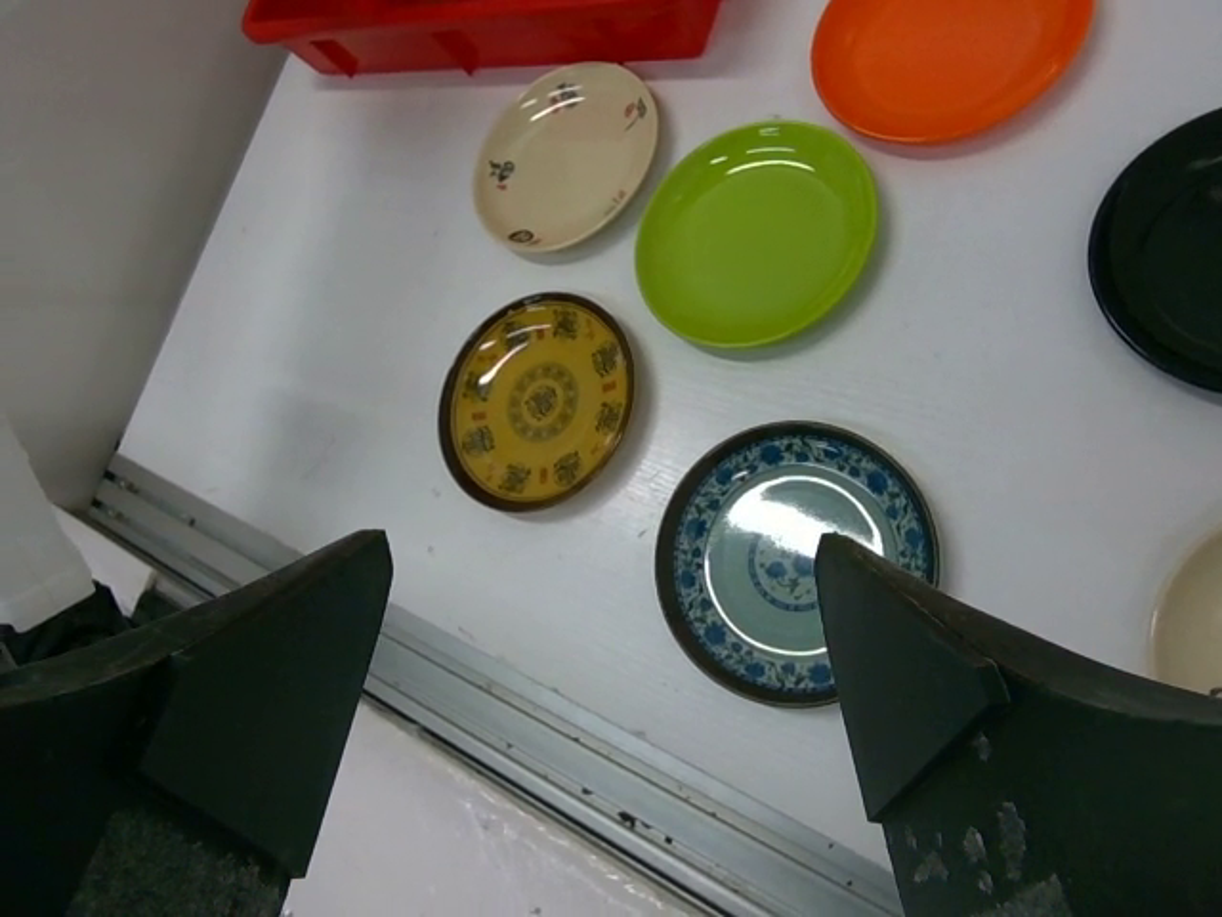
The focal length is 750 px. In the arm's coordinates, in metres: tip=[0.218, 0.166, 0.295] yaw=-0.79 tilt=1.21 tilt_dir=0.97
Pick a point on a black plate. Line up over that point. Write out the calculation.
Black plate: at (1156, 234)
Going straight down, the gripper lands at: (860, 632)
Error right in the image ≈ 0.159 m
Error up in the image ≈ 0.183 m
Image right, in the arm's axes = (cos(yaw), sin(yaw)) = (cos(-0.79), sin(-0.79)) = (0.704, -0.710)
Image up, in the arm's axes = (-sin(yaw), cos(yaw)) = (0.710, 0.704)
Move = error right × image right + error up × image up = 0.159 × (0.704, -0.710) + 0.183 × (0.710, 0.704) = (0.242, 0.016) m
Target = tip + move = (0.218, 0.166) + (0.242, 0.016) = (0.460, 0.182) m
Distance to move = √(0.242² + 0.016²) = 0.243 m
Lined up already (within 0.02 m)? 0.243 ≥ 0.02, so no
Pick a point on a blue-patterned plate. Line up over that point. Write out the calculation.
Blue-patterned plate: at (749, 516)
Going straight down, the gripper lands at: (860, 632)
Error right in the image ≈ -0.055 m
Error up in the image ≈ 0.066 m
Image right, in the arm's axes = (cos(yaw), sin(yaw)) = (cos(-0.79), sin(-0.79)) = (0.704, -0.710)
Image up, in the arm's axes = (-sin(yaw), cos(yaw)) = (0.710, 0.704)
Move = error right × image right + error up × image up = -0.055 × (0.704, -0.710) + 0.066 × (0.710, 0.704) = (0.008, 0.086) m
Target = tip + move = (0.218, 0.166) + (0.008, 0.086) = (0.226, 0.252) m
Distance to move = √(0.008² + 0.086²) = 0.086 m
Lined up already (within 0.02 m)? 0.086 ≥ 0.02, so no
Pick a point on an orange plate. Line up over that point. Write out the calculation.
Orange plate: at (913, 71)
Going straight down, the gripper lands at: (860, 632)
Error right in the image ≈ 0.061 m
Error up in the image ≈ 0.319 m
Image right, in the arm's axes = (cos(yaw), sin(yaw)) = (cos(-0.79), sin(-0.79)) = (0.704, -0.710)
Image up, in the arm's axes = (-sin(yaw), cos(yaw)) = (0.710, 0.704)
Move = error right × image right + error up × image up = 0.061 × (0.704, -0.710) + 0.319 × (0.710, 0.704) = (0.269, 0.181) m
Target = tip + move = (0.218, 0.166) + (0.269, 0.181) = (0.487, 0.347) m
Distance to move = √(0.269² + 0.181²) = 0.324 m
Lined up already (within 0.02 m)? 0.324 ≥ 0.02, so no
